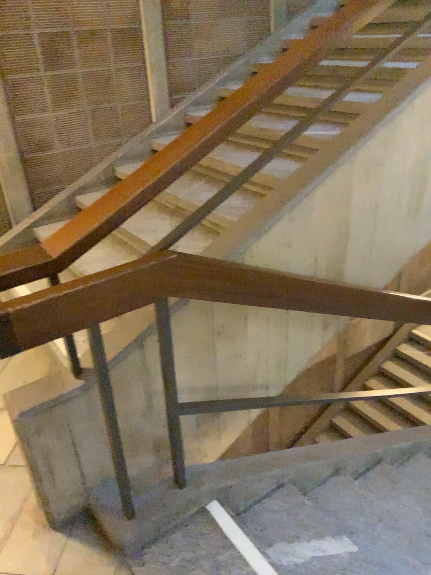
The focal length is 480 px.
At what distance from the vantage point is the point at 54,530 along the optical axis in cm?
157

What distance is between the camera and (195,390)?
1716 mm

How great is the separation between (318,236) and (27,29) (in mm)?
2448

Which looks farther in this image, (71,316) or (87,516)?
(87,516)

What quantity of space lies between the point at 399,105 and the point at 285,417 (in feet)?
4.72

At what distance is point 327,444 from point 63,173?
258 cm

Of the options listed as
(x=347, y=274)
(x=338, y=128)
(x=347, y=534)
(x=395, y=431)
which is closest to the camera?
(x=347, y=534)

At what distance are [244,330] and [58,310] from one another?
83cm

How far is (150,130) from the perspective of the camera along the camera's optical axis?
3463 mm

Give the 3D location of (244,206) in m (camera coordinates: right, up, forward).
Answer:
(0.17, 0.41, 2.61)

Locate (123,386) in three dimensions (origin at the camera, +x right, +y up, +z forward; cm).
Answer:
(-29, -34, 153)

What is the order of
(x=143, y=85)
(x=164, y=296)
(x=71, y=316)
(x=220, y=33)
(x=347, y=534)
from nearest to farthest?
(x=71, y=316) < (x=164, y=296) < (x=347, y=534) < (x=143, y=85) < (x=220, y=33)

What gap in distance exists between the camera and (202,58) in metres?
3.79

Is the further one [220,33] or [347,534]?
[220,33]

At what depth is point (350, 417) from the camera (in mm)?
2395

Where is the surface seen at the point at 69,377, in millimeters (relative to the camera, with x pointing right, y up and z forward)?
(-450, -298, 1477)

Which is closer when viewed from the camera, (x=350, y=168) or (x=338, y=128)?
(x=350, y=168)

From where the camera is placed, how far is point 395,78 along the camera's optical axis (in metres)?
2.49

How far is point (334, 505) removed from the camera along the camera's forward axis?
191 centimetres

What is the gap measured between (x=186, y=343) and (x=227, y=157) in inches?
64.1

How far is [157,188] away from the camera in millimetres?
1361

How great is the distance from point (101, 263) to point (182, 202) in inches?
24.5

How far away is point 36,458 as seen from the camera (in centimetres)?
146
